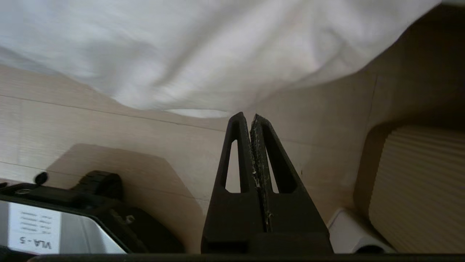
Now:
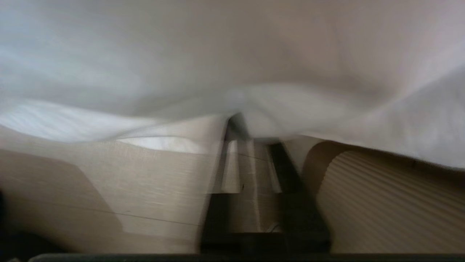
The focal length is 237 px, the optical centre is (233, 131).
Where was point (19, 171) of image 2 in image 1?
[130, 164]
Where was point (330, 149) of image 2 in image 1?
[388, 128]
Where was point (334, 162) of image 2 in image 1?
[390, 138]
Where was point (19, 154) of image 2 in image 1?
[129, 152]
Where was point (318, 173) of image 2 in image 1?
[376, 152]
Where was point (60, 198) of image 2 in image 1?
[155, 185]
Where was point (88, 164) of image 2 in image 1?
[172, 157]
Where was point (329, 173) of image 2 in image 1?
[385, 149]
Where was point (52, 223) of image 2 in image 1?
[152, 205]
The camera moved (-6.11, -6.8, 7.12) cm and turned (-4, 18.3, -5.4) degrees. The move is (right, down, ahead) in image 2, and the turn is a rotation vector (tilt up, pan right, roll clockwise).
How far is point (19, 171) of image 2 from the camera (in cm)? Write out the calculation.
Same point in image 1: (130, 164)
Lens distortion: small
Without the rotation = (130, 164) rotated by (4, -18.3, 5.4) degrees = (20, 137)
Disparity in y = 137 − 171 = -34 px
Pixels from centre = 137 − 131 = 6 px
Depth = (focal length × move down − pixels from centre × move ahead) / disparity = (237 × (-6.8) − 6 × 7.12) / (-34) = (-1611.6 − 42.72) / (-34) = -1654.32 / (-34) = 48.7 cm
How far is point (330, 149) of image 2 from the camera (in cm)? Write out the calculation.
Same point in image 1: (388, 128)
Lens distortion: small
Without the rotation = (388, 128) rotated by (4, -18.3, 5.4) degrees = (297, 122)
Disparity in x = 297 − 330 = -33 px
Pixels from centre = 297 − 233 = 64 px
Depth = (focal length × move right − pixels from centre × move ahead) / disparity = (237 × (-6.11) − 64 × 7.12) / (-33) = (-1448.07 − 455.68) / (-33) = -1903.75 / (-33) = 57.7 cm
